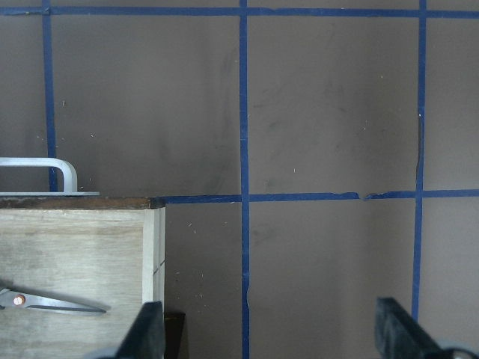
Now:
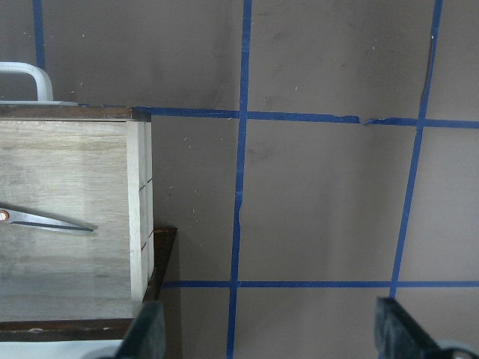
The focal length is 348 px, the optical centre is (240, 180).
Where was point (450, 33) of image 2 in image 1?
[436, 110]
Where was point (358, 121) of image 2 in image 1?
[358, 197]
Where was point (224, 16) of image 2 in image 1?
[222, 110]
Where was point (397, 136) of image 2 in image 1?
[397, 209]
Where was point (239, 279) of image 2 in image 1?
out of view
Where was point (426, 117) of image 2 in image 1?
[424, 189]
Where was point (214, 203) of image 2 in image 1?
[221, 285]
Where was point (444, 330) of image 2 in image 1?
out of view
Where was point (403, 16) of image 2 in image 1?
[389, 99]
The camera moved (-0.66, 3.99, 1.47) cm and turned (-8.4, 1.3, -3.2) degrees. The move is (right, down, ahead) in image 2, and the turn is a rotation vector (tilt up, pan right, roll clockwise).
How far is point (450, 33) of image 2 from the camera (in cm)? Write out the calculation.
Match in image 1: (436, 110)
Lens distortion: small
With the camera's turn undone = (436, 110) rotated by (8.4, -1.3, 3.2) degrees = (438, 68)
Parallax in y = 68 - 33 = 35 px
Pixels from centre = 68 - 180 = -112 px
Depth = (focal length * move down - pixels from centre * move ahead) / parallax = (348 * 3.99 - (-112) * 1.47) / 35 = (1388.52 - (-164.64)) / 35 = 1553.16 / 35 = 44.4 cm
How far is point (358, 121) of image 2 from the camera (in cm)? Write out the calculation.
Match in image 1: (358, 197)
Lens distortion: small
With the camera's turn undone = (358, 197) rotated by (8.4, -1.3, 3.2) degrees = (350, 152)
Parallax in y = 152 - 121 = 31 px
Pixels from centre = 152 - 180 = -28 px
Depth = (focal length * move down - pixels from centre * move ahead) / parallax = (348 * 3.99 - (-28) * 1.47) / 31 = (1388.52 - (-41.16)) / 31 = 1429.68 / 31 = 46.1 cm
